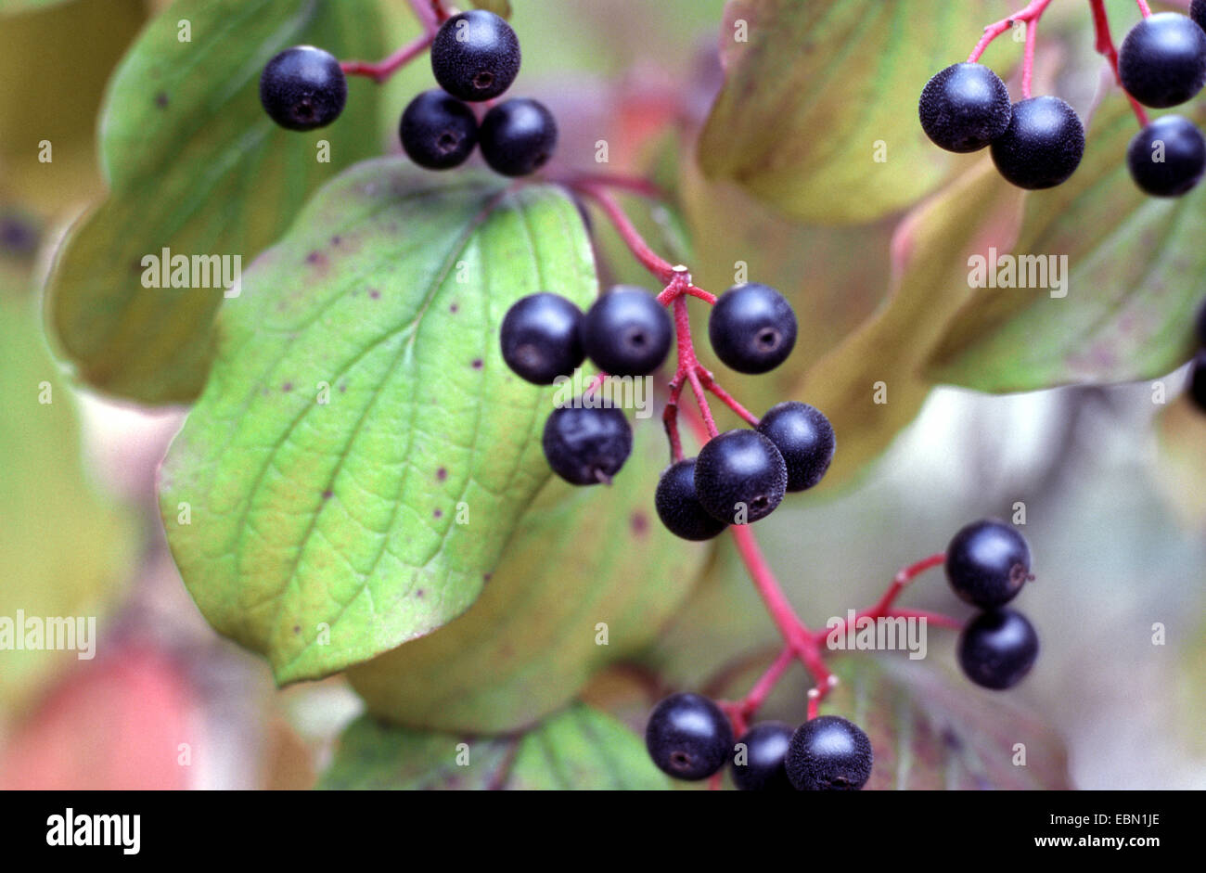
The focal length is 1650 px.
Question: Can you measure the branching red stalk at pixel (704, 429) to the green leaf at pixel (370, 415)?
Answer: 0.028m

Question: What's the camera depth reading for the cluster of black berries at pixel (433, 111)?
Answer: 0.124m

Question: Which of these is closer to the viewer: point (600, 340) or the branching red stalk at pixel (704, 429)?
Answer: point (600, 340)

Question: How far is point (447, 345) from where the picture was taken?
Answer: 0.125m

